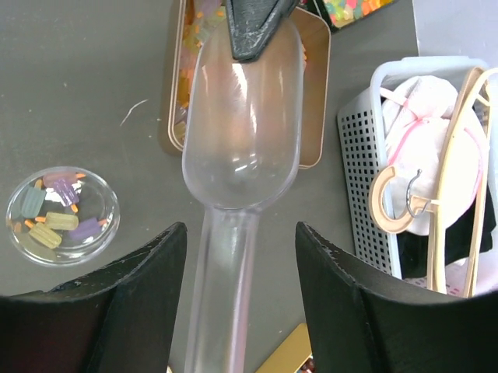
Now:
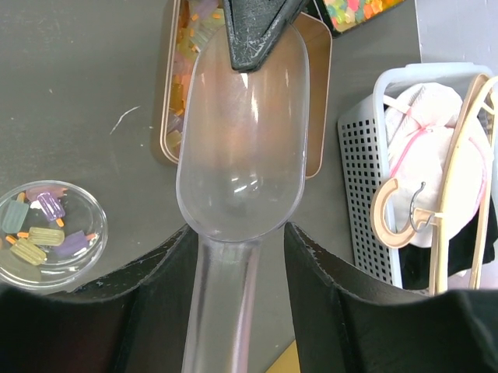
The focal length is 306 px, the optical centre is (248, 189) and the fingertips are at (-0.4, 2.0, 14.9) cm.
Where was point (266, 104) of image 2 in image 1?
[264, 92]
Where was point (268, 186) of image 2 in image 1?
[267, 165]
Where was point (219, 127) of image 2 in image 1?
[220, 113]
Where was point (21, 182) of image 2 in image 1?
[38, 169]
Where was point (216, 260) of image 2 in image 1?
[218, 228]
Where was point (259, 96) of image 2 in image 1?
[258, 84]
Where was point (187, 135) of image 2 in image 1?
[192, 120]
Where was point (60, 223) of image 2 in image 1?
[74, 209]
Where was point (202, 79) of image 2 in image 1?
[205, 69]
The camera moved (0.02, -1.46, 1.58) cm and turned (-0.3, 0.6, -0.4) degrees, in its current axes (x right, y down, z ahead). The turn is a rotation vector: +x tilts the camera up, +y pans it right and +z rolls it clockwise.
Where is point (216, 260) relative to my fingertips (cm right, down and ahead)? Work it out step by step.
Same point in image 1: (218, 228)
Lens distortion: small
With the camera's turn undone = (218, 228) rotated by (0.3, -0.6, 0.4) degrees = (215, 226)
Shift in y = 226 - 260 = -34 px
Pixels from centre = 226 - 189 = 37 px
Depth = (focal length * move down - pixels from centre * move ahead) / shift = (306 * (-1.46) - 37 * 1.58) / (-34) = (-446.76 - 58.46) / (-34) = -505.22 / (-34) = 14.9 cm
Right of the camera = (x - centre x) * depth / focal length = (216 - 248) * 14.9 / 306 = -1.6 cm
Down from the camera = (y - centre y) * depth / focal length = (260 - 189) * 14.9 / 306 = 3.5 cm
From the fingertips = (right, down, depth) - fingertips = (-1.6, 3.5, 14.9) - (-0.4, 2.0, 14.9) = (-1.2, 1.5, 0.0) cm
Is that point where the fingertips would close? yes
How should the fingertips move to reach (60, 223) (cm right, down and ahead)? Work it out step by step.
Same point in image 1: (74, 209)
Lens distortion: small
With the camera's turn undone = (74, 209) rotated by (0.3, -0.6, 0.4) degrees = (70, 206)
Shift in y = 206 - 223 = -17 px
Pixels from centre = 206 - 189 = 17 px
Depth = (focal length * move down - pixels from centre * move ahead) / shift = (306 * (-1.46) - 17 * 1.58) / (-17) = (-446.76 - 26.86) / (-17) = -473.62 / (-17) = 27.9 cm
Right of the camera ≈ -17.4 cm
Down from the camera ≈ 3.2 cm
From the fingertips = (right, down, depth) - fingertips = (-17.4, 3.2, 27.9) - (-0.4, 2.0, 14.9) = (-17.0, 1.2, 13.0) cm
Is that point where the fingertips would close? no
